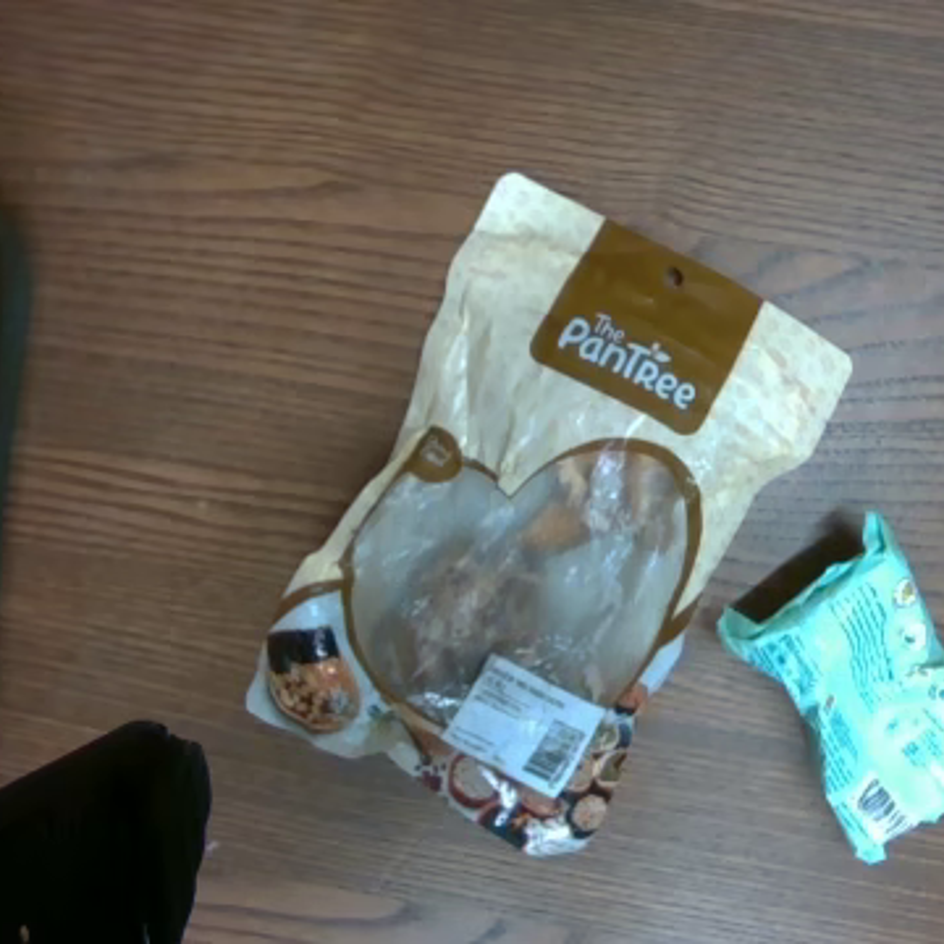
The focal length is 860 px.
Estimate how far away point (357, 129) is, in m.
0.339
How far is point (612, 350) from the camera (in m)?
0.308
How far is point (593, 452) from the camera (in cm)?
30.7
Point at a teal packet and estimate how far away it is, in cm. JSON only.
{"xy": [919, 735], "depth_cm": 31.1}
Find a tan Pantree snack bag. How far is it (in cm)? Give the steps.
Location: (628, 392)
Opposite edges: (419, 777), (683, 258)
Size in the image = sqrt((683 - 419)^2 + (777 - 258)^2) = 582 px
True size ≈ 21.6 cm
Distance = focal length * true size / size in the image = 860 * 21.6 / 582 = 31.9 cm
